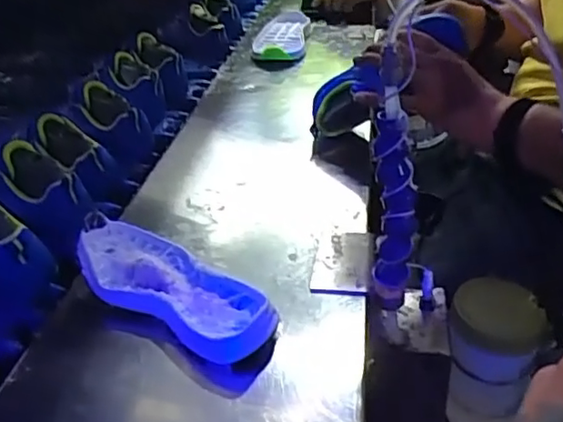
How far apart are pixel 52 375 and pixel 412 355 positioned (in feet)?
0.914

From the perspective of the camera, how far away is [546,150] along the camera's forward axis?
61.3 centimetres

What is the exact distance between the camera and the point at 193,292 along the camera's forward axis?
18.13 inches

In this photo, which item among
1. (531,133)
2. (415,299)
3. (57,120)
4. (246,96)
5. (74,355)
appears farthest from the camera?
(246,96)

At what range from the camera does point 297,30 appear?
1111 millimetres

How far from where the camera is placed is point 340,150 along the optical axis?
0.703m

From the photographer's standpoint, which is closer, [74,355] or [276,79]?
[74,355]

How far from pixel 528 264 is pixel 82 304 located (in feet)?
1.530

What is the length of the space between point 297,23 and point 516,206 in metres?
0.652

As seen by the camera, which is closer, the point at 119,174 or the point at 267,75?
the point at 119,174

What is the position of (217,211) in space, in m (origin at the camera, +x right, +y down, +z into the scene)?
(-0.063, 0.000, 0.601)

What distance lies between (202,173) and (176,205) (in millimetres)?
73

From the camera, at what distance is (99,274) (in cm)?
47.5

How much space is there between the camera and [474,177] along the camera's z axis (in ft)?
2.531

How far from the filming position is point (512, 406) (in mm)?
528

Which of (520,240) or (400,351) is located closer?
(400,351)

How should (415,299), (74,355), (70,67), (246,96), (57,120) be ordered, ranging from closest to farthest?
1. (74,355)
2. (415,299)
3. (57,120)
4. (246,96)
5. (70,67)

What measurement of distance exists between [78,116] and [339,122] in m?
0.329

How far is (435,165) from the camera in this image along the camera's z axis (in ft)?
3.100

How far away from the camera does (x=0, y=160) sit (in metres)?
0.600

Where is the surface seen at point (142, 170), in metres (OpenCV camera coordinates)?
(-0.172, -0.050, 0.750)

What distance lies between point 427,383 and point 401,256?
139mm

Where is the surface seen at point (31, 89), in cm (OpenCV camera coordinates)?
(-42.2, -20.5, 102.4)
